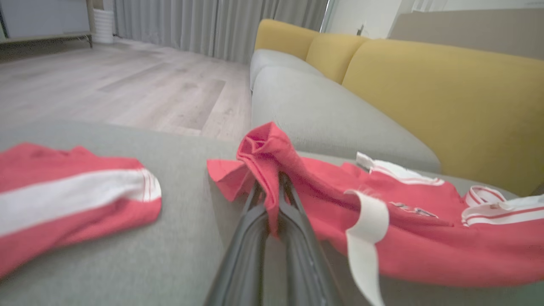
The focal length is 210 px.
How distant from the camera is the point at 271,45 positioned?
245.3cm

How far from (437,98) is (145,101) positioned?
1507 mm

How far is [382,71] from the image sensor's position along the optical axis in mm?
1074

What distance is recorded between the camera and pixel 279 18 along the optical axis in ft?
9.912

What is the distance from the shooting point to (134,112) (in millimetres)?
1134

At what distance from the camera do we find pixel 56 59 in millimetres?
1585

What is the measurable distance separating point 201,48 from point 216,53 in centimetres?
22.1

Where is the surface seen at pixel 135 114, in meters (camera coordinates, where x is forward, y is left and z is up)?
(1.114, 0.743, 0.260)

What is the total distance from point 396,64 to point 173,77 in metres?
1.740

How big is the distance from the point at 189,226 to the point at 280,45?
2.691m

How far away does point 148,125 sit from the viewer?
41.46 inches

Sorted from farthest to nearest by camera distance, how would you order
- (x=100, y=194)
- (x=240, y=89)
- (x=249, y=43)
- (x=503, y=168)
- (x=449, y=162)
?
(x=249, y=43) → (x=240, y=89) → (x=449, y=162) → (x=503, y=168) → (x=100, y=194)

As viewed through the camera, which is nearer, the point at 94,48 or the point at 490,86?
the point at 490,86

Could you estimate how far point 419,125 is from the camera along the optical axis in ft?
2.579

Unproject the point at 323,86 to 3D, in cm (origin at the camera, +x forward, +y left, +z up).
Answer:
(99.5, -24.4, 36.4)

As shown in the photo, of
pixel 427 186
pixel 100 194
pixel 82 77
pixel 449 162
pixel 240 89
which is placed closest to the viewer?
pixel 100 194

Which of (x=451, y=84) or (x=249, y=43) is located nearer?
(x=451, y=84)

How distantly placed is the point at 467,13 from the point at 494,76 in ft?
2.234

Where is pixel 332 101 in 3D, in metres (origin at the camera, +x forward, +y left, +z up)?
(0.793, -0.232, 0.234)

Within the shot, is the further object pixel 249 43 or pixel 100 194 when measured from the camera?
pixel 249 43

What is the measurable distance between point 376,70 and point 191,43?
2.967 m

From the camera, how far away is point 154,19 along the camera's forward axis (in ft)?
9.516

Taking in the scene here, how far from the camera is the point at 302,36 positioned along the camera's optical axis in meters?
2.400
